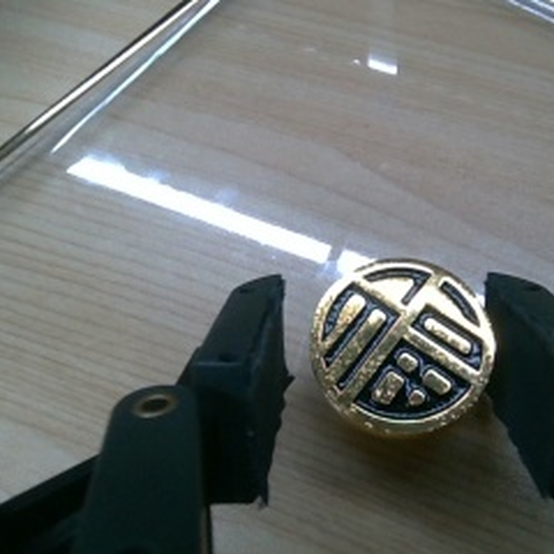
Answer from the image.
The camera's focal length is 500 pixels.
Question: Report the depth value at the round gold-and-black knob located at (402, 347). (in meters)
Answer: The round gold-and-black knob located at (402, 347) sits about 0.082 meters away.

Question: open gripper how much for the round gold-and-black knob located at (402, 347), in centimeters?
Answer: About 3.0 centimeters, judging by the image.

